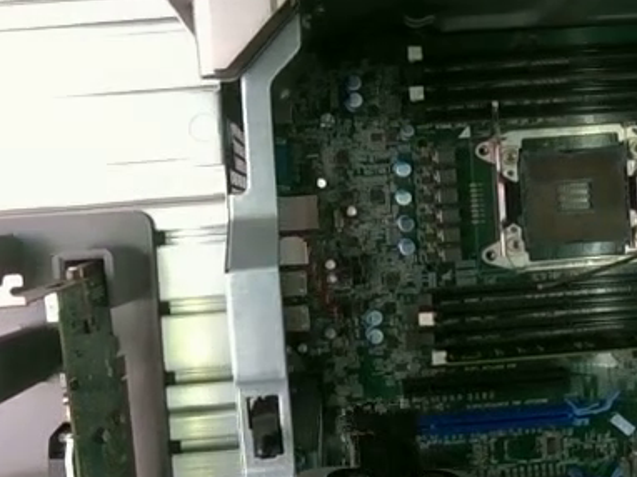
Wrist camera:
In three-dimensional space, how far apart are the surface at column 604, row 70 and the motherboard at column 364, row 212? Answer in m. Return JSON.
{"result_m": 0.150}
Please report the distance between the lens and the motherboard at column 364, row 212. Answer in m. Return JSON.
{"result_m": 0.351}
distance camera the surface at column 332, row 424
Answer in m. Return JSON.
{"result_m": 0.356}
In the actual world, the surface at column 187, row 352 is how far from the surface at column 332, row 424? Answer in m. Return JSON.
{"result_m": 0.091}
